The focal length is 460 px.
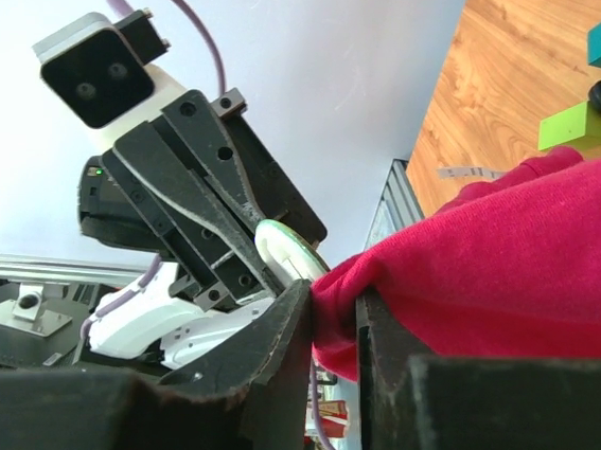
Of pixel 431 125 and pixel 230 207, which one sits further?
pixel 431 125

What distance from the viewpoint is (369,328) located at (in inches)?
3.80

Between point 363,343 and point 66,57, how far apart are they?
204 millimetres

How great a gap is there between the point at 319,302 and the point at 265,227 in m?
0.044

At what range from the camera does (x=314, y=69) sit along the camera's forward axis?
0.654 meters

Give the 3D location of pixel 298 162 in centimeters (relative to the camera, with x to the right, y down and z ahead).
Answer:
(-0.1, -10.1, 74.5)

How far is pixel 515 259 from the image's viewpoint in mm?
107

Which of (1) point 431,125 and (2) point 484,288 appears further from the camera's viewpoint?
(1) point 431,125

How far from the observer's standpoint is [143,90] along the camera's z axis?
25.1 centimetres

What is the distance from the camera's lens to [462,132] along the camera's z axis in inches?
20.20

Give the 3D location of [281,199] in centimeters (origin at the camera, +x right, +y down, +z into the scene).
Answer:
(-0.9, -1.3, 24.1)

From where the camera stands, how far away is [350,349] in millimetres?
127

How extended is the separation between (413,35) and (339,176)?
24.8 cm

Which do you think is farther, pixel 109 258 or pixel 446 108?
pixel 109 258

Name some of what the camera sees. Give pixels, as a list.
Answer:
- garment (598, 247)

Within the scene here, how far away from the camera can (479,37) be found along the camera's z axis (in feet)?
1.628

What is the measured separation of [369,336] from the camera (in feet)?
0.306

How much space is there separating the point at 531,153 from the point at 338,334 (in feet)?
1.091
